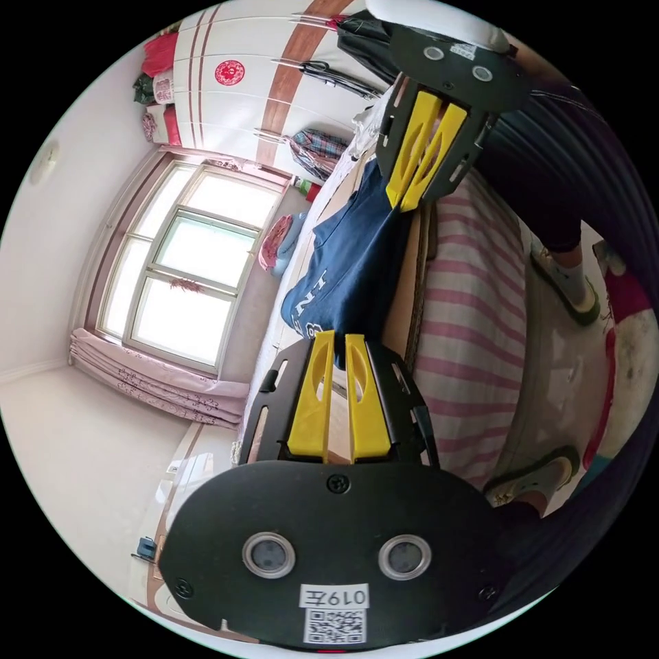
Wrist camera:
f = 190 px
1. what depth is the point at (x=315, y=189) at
That's 258.8 cm.
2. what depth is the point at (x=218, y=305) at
That's 260.2 cm.
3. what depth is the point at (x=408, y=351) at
That's 19.3 cm.
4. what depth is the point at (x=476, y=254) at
That's 19.7 cm.
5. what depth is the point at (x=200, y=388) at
That's 205.9 cm.
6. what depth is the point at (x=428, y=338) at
That's 19.5 cm.
